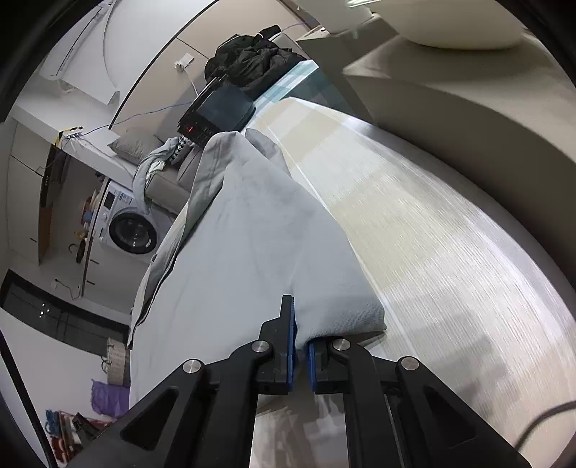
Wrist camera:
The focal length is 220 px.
The range from the camera to pixel <342, 197> is 15.0 cm.
The distance between the lens and the table seen at <450, 234> is 9.2 cm.
By my estimate, pixel <309, 73> is 55.8 cm from the camera.
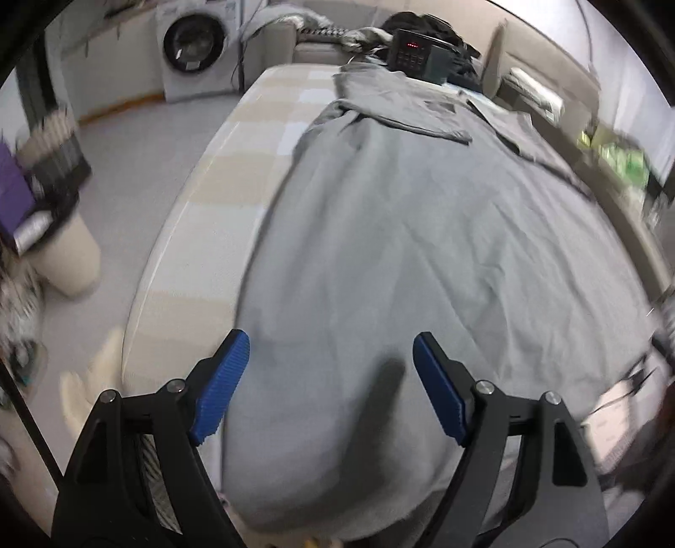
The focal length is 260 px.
The range from the camera to pixel <421, 68> is 75.3 cm.
The distance between the lens and the beige checked table seen at <211, 186> is 19.3 cm.
By my estimate, pixel <181, 100> is 135.6 cm from the camera.
